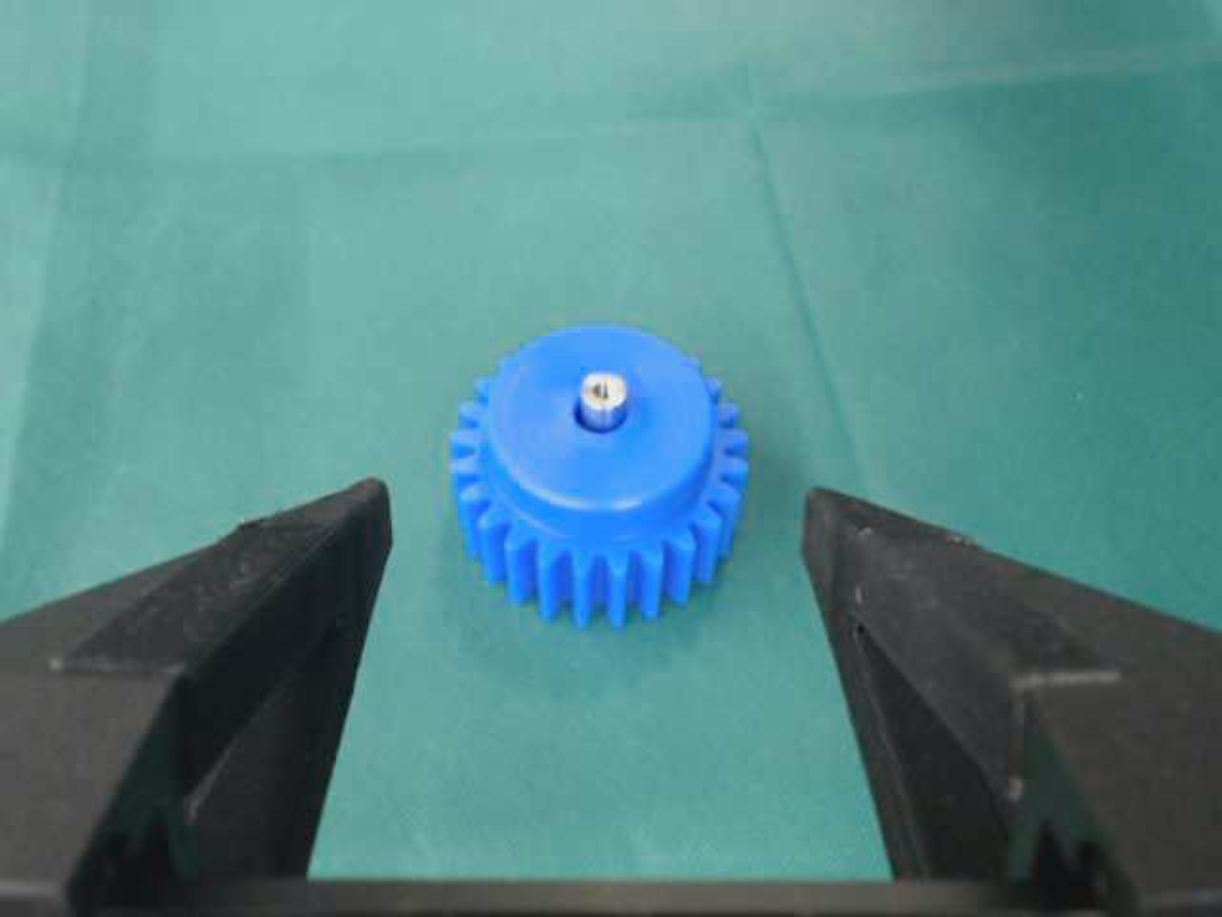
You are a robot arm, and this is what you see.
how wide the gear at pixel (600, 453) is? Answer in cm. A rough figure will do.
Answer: My estimate is 8 cm.
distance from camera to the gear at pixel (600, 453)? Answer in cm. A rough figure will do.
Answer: About 31 cm from the camera.
